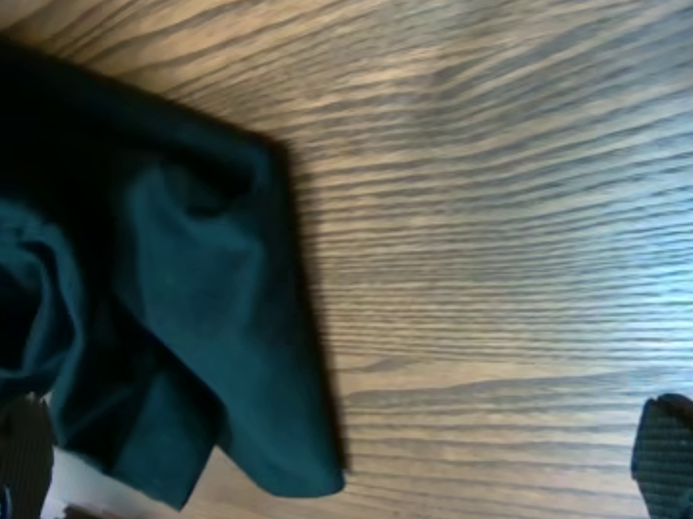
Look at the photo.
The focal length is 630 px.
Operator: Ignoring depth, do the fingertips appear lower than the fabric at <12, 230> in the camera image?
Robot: yes
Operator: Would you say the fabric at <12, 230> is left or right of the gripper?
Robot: left
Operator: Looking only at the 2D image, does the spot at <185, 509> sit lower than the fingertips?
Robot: yes
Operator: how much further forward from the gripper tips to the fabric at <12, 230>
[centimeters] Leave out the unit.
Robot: 9.3
